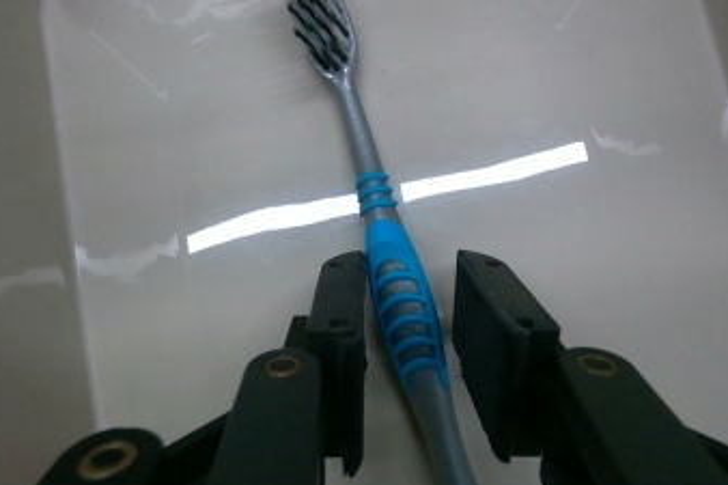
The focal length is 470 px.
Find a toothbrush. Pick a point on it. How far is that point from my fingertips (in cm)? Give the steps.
Where the fingertips would meet: pixel (412, 290), depth ≈ 11.4 cm
Toothbrush: pixel (390, 244), depth ≈ 9.4 cm
Forward = object depth − fingertip depth = 9.4 − 11.4 = -2.0 cm
Right of the fingertips ≈ -0.6 cm
Down from the fingertips ≈ -1.0 cm
Distance = √(forward² + right² + down²) = √((-2.0)² + (-0.6)² + (-1.0)²) = 2.3 cm
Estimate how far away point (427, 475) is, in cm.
11.1
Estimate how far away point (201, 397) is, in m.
0.115
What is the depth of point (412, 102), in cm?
12.1
